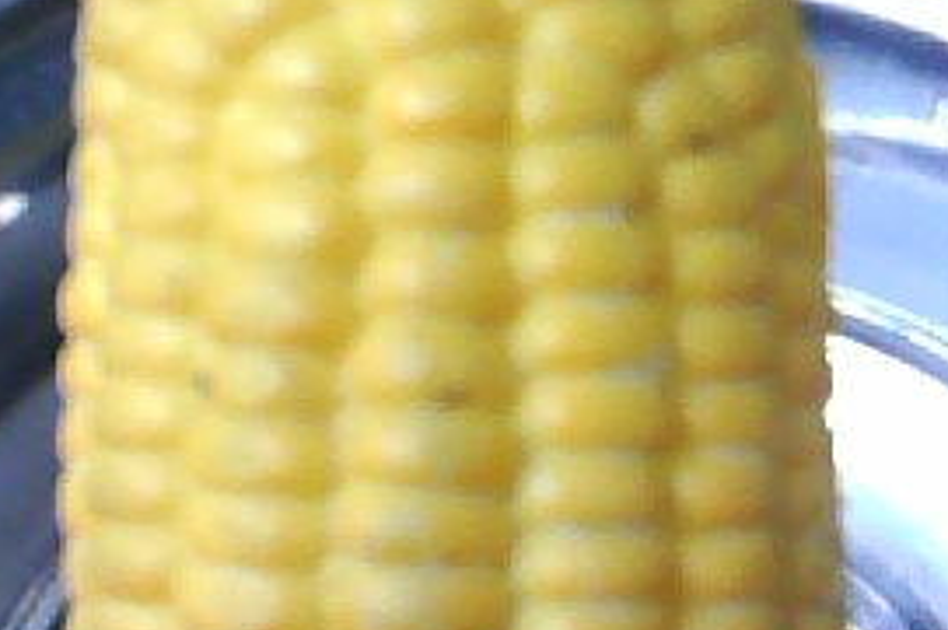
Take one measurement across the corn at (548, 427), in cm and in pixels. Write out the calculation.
Physical size ≈ 4.0 cm
Edge pixels: (64, 427), (823, 427)
Size in the image = 823 - 64 = 759 px
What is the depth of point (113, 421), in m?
0.088
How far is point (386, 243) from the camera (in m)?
0.082
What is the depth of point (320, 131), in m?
0.083
